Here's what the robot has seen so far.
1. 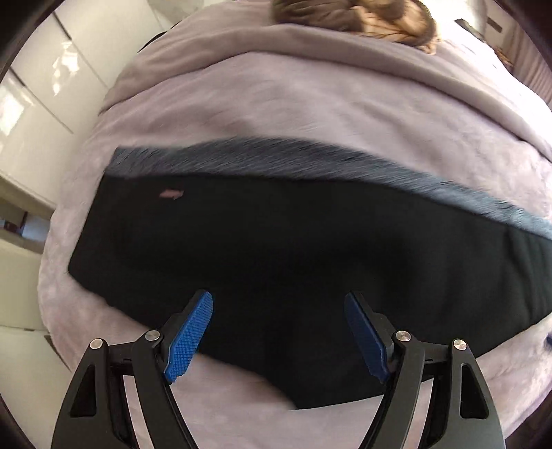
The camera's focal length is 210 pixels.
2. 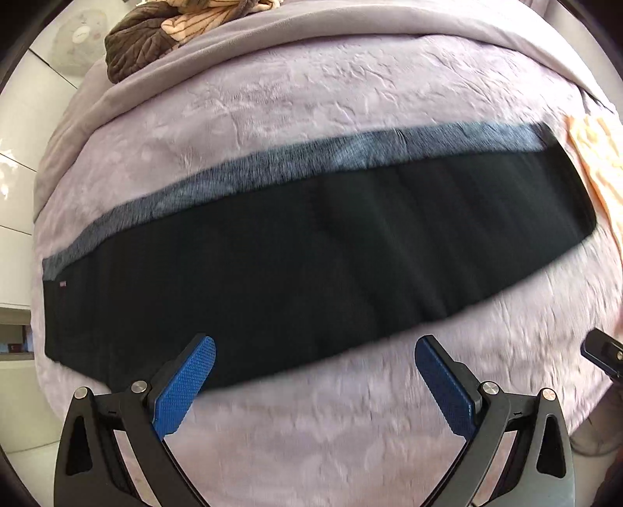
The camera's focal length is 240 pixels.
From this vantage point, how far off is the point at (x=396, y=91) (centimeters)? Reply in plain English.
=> Roughly 18.9 cm.
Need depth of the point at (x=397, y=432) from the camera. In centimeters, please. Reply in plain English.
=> About 14.7 cm from the camera.
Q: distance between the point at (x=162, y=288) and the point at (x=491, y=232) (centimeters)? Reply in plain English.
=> That's roughly 27.5 cm.
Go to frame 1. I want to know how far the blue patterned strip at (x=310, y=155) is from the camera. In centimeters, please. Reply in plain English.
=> Somewhere near 16.3 cm.
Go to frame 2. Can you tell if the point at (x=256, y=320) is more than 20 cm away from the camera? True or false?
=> false
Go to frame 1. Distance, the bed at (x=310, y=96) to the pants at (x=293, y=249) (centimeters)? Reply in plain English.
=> Somewhere around 17.1 cm.
